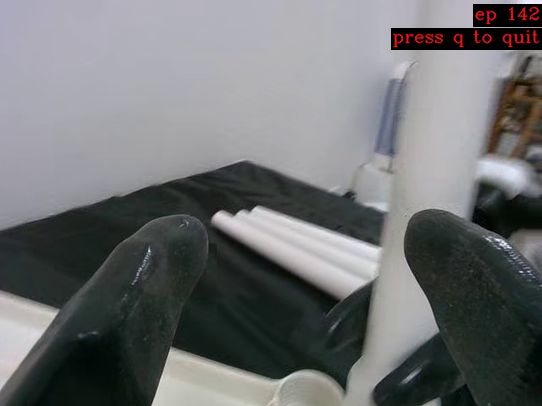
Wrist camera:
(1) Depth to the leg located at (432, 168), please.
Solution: 15.5 cm
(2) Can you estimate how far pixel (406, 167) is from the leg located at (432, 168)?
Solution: 1.2 cm
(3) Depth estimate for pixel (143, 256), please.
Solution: 7.0 cm
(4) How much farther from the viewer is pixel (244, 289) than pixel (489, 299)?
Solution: 38.6 cm
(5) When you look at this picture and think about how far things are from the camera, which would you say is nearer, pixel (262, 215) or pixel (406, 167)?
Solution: Pixel (406, 167)
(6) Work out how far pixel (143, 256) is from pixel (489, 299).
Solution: 6.9 cm
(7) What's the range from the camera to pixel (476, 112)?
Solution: 14.8 cm
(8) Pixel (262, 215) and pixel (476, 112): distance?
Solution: 50.1 cm
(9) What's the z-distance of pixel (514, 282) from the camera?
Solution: 6.4 cm
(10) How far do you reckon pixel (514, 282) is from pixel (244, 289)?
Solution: 41.1 cm
